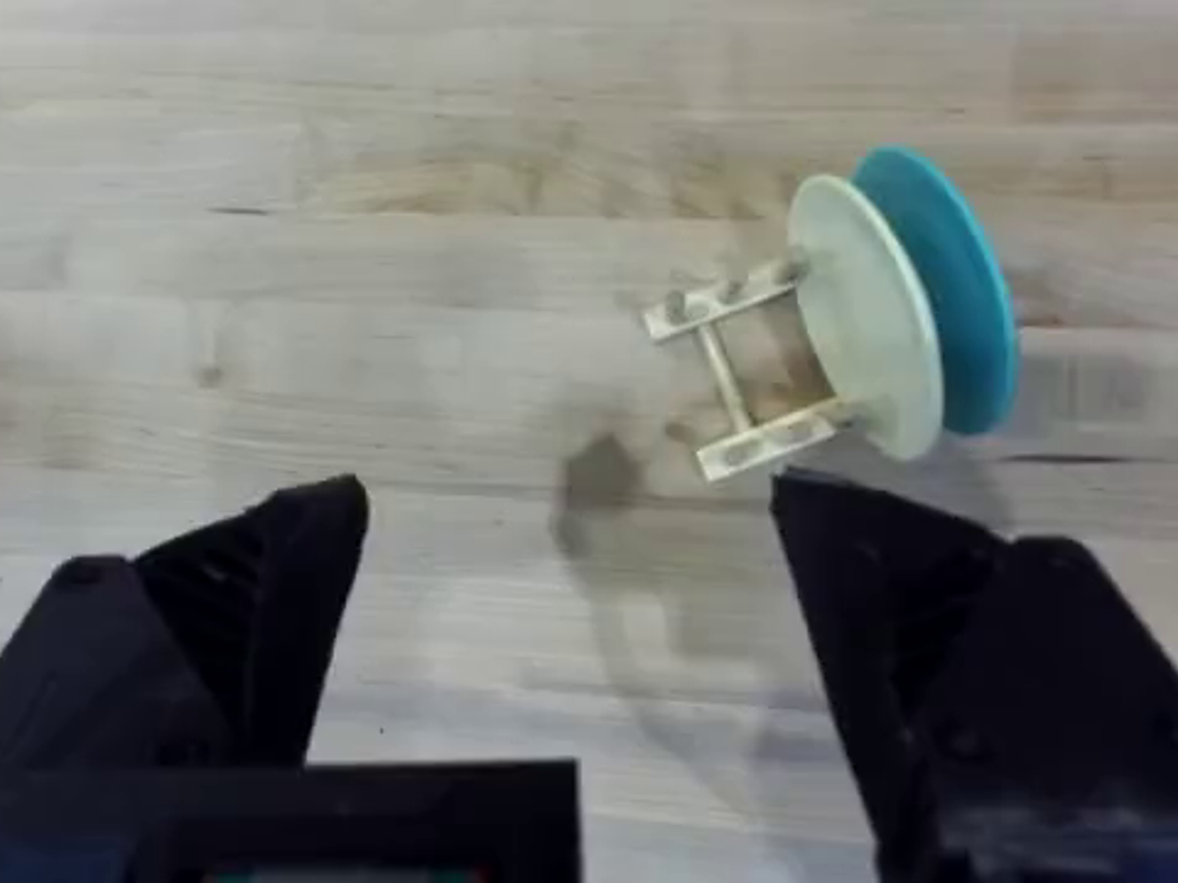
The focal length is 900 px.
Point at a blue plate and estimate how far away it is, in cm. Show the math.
Location: (926, 209)
Edge pixels: (898, 147), (1000, 420)
Size in the image = √((1000 − 898)² + (420 − 147)²) = 291 px
True size ≈ 10.2 cm
Depth = focal length × true size ÷ size in the image = 900 × 10.2 ÷ 291 = 31.5 cm
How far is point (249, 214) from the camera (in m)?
0.451
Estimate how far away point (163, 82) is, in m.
0.458
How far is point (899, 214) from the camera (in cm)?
32.6
